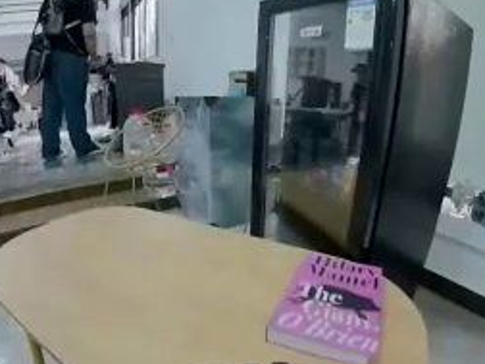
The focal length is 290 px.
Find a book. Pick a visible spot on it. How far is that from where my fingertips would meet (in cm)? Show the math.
Where the fingertips would meet: at (246, 359), depth ~ 10.7 cm
Book: at (328, 307), depth ~ 45.9 cm
Ahead = object depth - fingertip depth = 45.9 - 10.7 = 35.2 cm
Right of the fingertips ~ 11.1 cm
Down from the fingertips ~ 8.4 cm
Total distance = sqrt(ahead**2 + right**2 + down**2) = sqrt(35.2**2 + 11.1**2 + 8.4**2) = 37.9 cm
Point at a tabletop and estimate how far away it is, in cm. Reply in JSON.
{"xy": [131, 278], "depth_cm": 55.7}
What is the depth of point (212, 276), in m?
0.58
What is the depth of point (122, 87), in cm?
237.9
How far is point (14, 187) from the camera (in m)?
1.82
